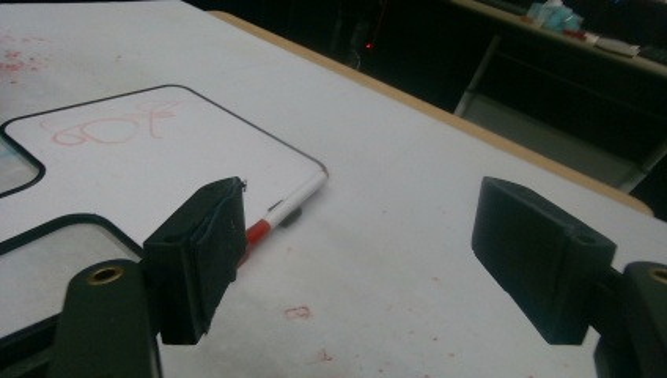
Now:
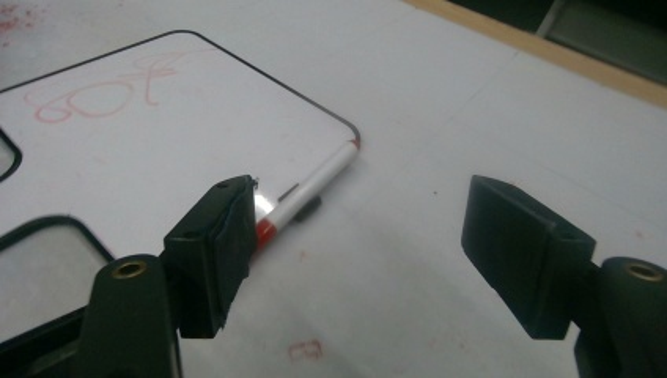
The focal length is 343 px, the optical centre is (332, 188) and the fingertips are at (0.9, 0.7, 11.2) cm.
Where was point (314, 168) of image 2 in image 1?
[294, 189]
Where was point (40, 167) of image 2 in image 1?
[62, 178]
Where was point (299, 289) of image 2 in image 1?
[289, 272]
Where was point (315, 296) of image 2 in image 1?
[301, 277]
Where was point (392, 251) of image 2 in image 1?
[357, 248]
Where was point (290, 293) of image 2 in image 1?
[282, 275]
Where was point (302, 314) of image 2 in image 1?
[293, 288]
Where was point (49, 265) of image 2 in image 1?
[78, 251]
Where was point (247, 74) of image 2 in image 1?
[233, 121]
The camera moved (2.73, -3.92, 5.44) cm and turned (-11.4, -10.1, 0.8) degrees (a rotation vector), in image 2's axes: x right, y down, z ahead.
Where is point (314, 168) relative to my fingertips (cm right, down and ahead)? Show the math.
Match in image 1: (294, 189)
Lens distortion: small
Without the rotation = (294, 189) rotated by (11.4, 10.1, -0.8) degrees = (354, 120)
Parallax in y = 120 - 168 = -48 px
Pixels from centre = 120 - 188 = -68 px
Depth = (focal length * move down - pixels from centre * move ahead) / parallax = (343 * (-3.92) - (-68) * 5.44) / (-48) = (-1344.56 - (-369.92)) / (-48) = -974.64 / (-48) = 20.3 cm
Right of the camera = (x - centre x) * depth / focal length = (314 - 332) * 20.3 / 343 = -1.1 cm
Down from the camera = (y - centre y) * depth / focal length = (168 - 188) * 20.3 / 343 = -1.2 cm
From the fingertips = (right, down, depth) - fingertips = (-1.1, -1.2, 20.3) - (0.9, 0.7, 11.2) = (-2.0, -1.9, 9.1) cm
Would closing now pinch that exact spot? no
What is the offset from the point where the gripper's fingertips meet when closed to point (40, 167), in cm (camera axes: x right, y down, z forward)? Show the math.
Match in image 1: (62, 178)
Lens distortion: small
Without the rotation = (62, 178) rotated by (11.4, 10.1, -0.8) degrees = (144, 116)
Parallax in x = 144 - 40 = 104 px
Pixels from centre = 144 - 332 = -188 px
Depth = (focal length * move right - pixels from centre * move ahead) / parallax = (343 * 2.73 - (-188) * 5.44) / 104 = (936.39 - (-1022.72)) / 104 = 1959.11 / 104 = 18.8 cm
Right of the camera ~ -16.2 cm
Down from the camera ~ -1.2 cm
From the fingertips = (right, down, depth) - fingertips = (-16.2, -1.2, 18.8) - (0.9, 0.7, 11.2) = (-17.1, -1.9, 7.6) cm
Would closing now pinch that exact spot? no
